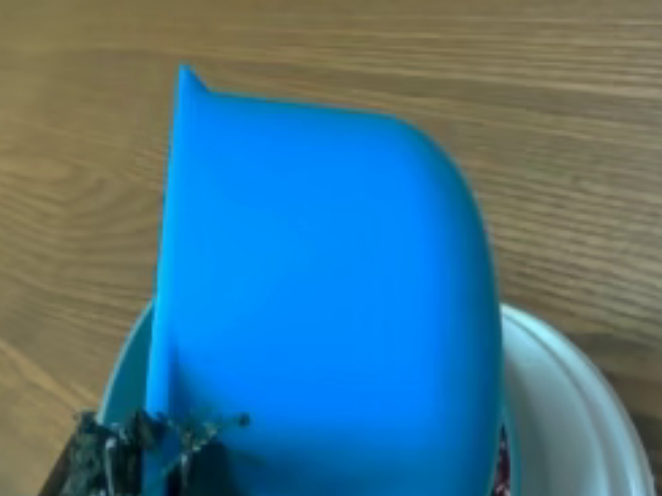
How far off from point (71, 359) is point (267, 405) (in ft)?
1.425

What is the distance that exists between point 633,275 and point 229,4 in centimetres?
29.0

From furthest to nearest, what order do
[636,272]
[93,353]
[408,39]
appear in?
[93,353] > [408,39] > [636,272]

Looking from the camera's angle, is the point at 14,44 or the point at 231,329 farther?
the point at 14,44

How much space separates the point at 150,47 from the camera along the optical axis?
55.7cm

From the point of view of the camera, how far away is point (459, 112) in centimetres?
41.4

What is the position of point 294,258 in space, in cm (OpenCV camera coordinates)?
(-0.5, 0.1, 11.0)

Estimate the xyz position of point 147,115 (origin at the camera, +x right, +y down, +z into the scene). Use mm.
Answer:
(-115, -83, 539)

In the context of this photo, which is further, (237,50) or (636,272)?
(237,50)

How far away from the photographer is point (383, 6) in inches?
17.96

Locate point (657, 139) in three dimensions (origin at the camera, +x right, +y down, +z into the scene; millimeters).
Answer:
(123, -43, 361)

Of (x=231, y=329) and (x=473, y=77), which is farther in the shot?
(x=473, y=77)

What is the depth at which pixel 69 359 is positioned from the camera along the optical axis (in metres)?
0.512

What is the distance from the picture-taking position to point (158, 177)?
51.5 cm

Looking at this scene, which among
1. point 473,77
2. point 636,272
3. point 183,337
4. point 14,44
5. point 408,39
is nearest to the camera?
point 183,337

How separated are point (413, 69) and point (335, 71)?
0.047 metres

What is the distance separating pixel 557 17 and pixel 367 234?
1.034ft

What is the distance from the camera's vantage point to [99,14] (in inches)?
23.68

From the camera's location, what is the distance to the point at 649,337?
0.343 metres

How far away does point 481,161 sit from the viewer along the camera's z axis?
40.0 cm

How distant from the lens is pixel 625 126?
0.370m

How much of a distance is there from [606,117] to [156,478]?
32.8 centimetres

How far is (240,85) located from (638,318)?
0.822 ft
